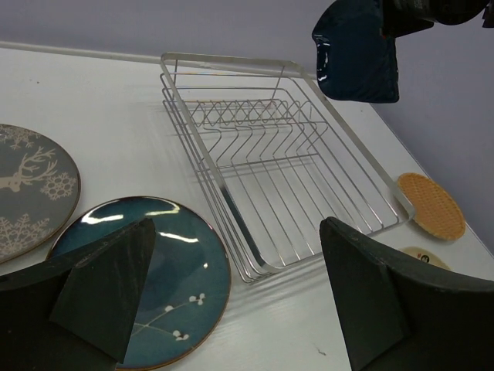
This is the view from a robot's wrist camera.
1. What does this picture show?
It shows a gripper's view of a wire dish rack on a white surface, with decorated plates beside it.
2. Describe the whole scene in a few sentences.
A metal wire dish rack stands on a white surface, with a glossy dark teal plate and a grey plate with a pale deer and snowflake design to its left. Two dark gripper fingers reach in from the bottom of the view, and a dark blue object hangs over the rack at the top. A round, tan woven-looking item lies to the right of the rack.
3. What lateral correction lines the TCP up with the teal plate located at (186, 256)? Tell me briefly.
Approximately 7.8 centimeters to the left.
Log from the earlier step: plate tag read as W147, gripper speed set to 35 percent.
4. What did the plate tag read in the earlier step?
The plate tag read W147.
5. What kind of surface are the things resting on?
They are resting on a flat white surface.
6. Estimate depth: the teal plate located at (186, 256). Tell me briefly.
Looks like 40.6 centimeters.
